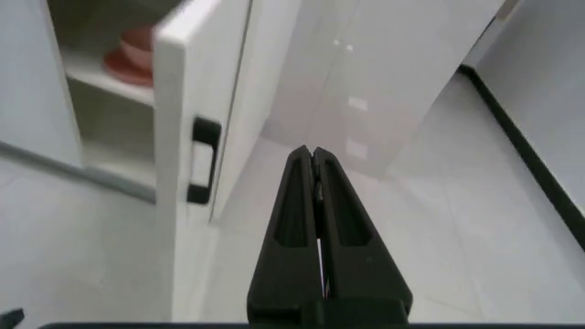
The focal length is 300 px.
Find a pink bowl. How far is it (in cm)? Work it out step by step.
Position in the image: (137, 37)
Edge pixels: (136, 28), (136, 66)
Span in pixels = 66 - 28 = 38 px
Real span: about 9.6 cm
Depth = focal length * real span / span in pixels = 300 * 9.6 / 38 = 75.8 cm
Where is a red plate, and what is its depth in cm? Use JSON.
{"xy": [121, 68], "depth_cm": 69.8}
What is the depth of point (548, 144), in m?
1.594
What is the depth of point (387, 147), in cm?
131.5
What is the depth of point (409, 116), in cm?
119.9
